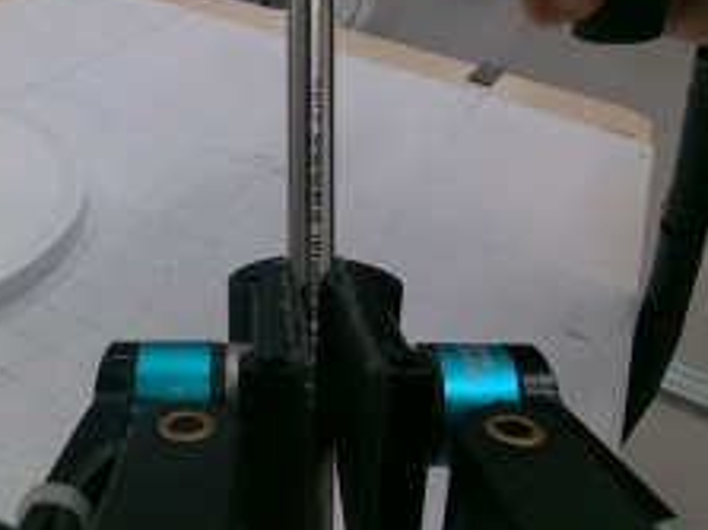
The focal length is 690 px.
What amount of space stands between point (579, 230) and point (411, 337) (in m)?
0.147

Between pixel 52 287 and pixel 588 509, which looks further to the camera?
pixel 52 287

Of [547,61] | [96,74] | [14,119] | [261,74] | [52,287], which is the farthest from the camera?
[547,61]

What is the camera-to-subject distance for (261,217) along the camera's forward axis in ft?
1.172

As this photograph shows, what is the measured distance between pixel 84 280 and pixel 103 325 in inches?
1.18

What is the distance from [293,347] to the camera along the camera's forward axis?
8.2cm

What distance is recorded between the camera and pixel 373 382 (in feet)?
0.253

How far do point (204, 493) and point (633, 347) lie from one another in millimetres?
315

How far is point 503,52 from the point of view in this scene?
2357 mm

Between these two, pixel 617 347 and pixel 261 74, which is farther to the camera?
pixel 261 74

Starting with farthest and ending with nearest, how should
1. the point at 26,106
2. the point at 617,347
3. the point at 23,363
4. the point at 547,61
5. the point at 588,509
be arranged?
the point at 547,61 > the point at 26,106 > the point at 617,347 > the point at 23,363 > the point at 588,509

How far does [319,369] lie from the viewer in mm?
92

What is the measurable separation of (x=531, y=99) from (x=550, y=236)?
0.710 feet

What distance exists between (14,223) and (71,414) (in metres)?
0.109

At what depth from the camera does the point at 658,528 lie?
6.5cm

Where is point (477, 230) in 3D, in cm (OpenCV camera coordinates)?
(6.4, -1.8, 38.3)

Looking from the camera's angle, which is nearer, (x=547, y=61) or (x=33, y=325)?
(x=33, y=325)

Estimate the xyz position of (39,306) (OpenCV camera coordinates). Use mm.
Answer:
(-133, 17, 275)

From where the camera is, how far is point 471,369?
8.3 centimetres

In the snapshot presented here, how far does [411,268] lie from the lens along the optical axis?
346 mm

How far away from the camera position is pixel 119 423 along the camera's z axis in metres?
0.073

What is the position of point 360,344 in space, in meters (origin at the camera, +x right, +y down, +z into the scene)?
(0.000, 0.009, 0.083)

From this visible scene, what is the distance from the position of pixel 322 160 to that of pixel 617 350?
263 mm
